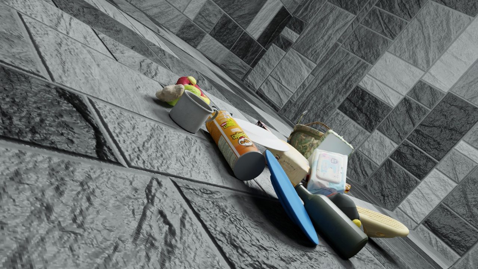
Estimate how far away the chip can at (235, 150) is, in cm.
82.0
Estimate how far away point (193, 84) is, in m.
1.054
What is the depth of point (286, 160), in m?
1.083
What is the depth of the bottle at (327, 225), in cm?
82.9
